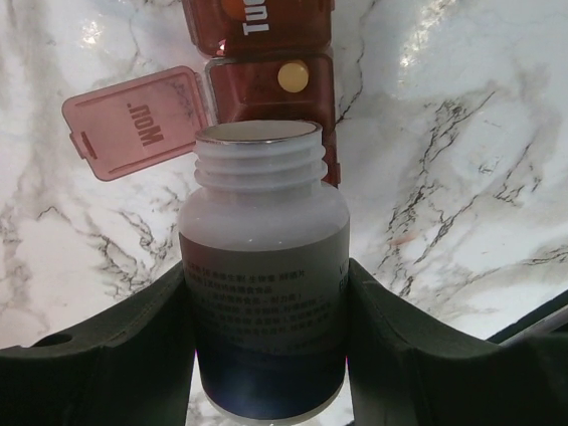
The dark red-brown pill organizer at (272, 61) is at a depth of 11.5cm.
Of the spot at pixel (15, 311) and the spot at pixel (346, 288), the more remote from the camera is the spot at pixel (15, 311).
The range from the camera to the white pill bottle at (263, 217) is 9.6cm.
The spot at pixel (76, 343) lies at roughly 6.8cm from the camera.
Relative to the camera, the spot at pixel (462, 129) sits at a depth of 14.3cm.
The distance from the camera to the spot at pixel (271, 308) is 10.1cm.
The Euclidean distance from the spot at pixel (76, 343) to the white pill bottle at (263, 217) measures 4.7cm.
